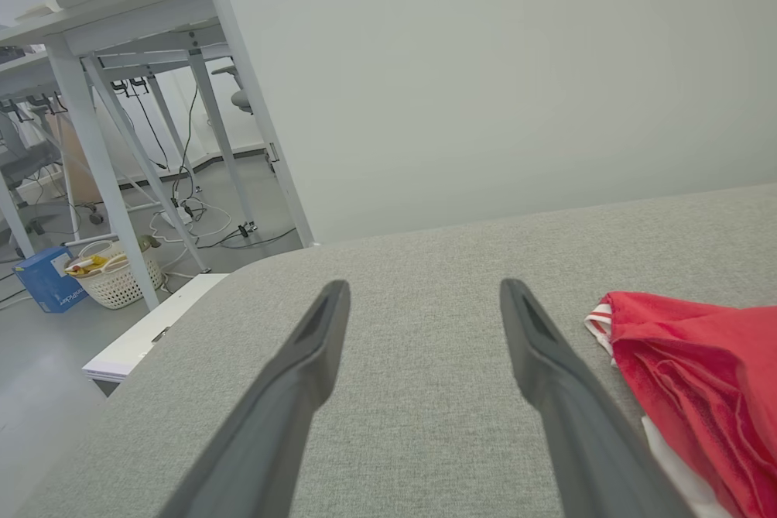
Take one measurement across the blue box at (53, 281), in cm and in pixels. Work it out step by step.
Real size ≈ 22.3 cm
Endpoints: (36, 253), (69, 307)
Size in the image = √((69 - 36)² + (307 - 253)²) = 63 px
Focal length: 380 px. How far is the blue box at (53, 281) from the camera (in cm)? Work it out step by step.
Distance = focal length × real size / size in the image = 380 × 22.3 / 63 = 134.5 cm
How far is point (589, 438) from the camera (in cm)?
6.4
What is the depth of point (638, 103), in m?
0.59
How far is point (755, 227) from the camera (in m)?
0.34
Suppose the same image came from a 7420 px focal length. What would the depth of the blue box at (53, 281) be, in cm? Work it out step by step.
Distance = focal length × real size / size in the image = 7420 × 22.3 / 63 = 2626.4 cm
